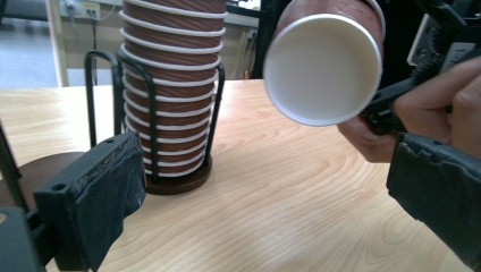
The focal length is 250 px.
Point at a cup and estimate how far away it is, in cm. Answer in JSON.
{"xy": [322, 65], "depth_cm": 13.9}
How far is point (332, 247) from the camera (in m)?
0.241
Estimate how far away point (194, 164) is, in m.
0.265
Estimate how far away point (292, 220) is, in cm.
26.1
